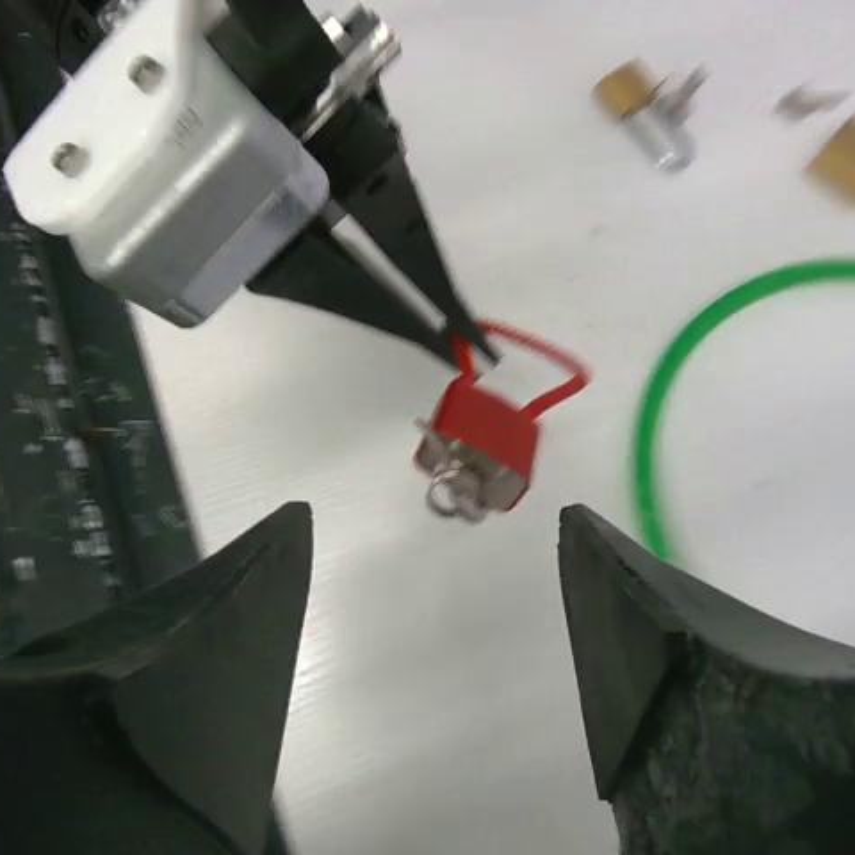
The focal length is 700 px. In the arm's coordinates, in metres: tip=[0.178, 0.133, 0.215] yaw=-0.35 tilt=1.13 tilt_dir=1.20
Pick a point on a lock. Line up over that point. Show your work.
Lock: at (476, 453)
Where the gripper would land: (417, 580)
Gap right in the picture ≈ 0.013 m
Gap up in the picture ≈ 0.025 m
Picture right, in the arm's axes = (cos(yaw), sin(yaw)) = (cos(-0.35), sin(-0.35)) = (0.939, -0.343)
Picture up, in the arm's axes = (-sin(yaw), cos(yaw)) = (0.343, 0.939)
Move = gap right * picture right + gap up * picture up = 0.013 * (0.939, -0.343) + 0.025 * (0.343, 0.939) = (0.021, 0.019) m
New position = tip + move = (0.178, 0.133) + (0.021, 0.019) = (0.199, 0.152) m
Length of the move = sqrt(0.021^2 + 0.019^2) = 0.028 m
Lined up already (within 0.02 m)? 0.028 >= 0.02, so no
